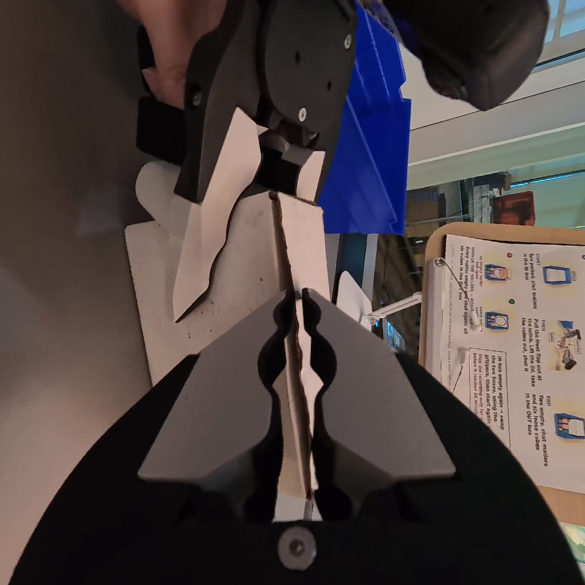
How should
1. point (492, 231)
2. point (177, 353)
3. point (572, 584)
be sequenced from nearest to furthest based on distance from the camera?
point (572, 584)
point (177, 353)
point (492, 231)

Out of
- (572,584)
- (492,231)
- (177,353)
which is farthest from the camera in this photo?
(492,231)

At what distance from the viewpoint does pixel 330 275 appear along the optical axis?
46.2cm

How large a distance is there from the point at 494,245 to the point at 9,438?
0.49 meters

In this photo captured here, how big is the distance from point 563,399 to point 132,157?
457 mm

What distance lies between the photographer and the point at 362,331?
103 mm

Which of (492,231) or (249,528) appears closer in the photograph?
(249,528)

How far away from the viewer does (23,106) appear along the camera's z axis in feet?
0.54

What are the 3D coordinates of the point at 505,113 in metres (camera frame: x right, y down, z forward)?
(1.874, -1.531, 2.951)

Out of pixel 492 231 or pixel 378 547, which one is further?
pixel 492 231

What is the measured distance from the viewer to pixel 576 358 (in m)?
0.35

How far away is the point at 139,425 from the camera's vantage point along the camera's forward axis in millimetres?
73

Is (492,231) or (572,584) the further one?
(492,231)

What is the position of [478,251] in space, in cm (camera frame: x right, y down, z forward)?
(23.9, -4.8, 41.7)

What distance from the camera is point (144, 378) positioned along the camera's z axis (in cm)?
20.2

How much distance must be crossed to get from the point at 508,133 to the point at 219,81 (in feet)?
11.71

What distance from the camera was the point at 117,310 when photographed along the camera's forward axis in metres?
0.19

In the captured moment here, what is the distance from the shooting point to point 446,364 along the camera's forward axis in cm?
36.7

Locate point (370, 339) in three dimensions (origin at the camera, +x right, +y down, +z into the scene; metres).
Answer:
(0.025, 0.016, 0.100)

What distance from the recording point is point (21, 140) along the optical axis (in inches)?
6.38

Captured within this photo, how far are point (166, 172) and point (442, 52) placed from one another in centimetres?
12.4

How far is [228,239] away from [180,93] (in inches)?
2.61
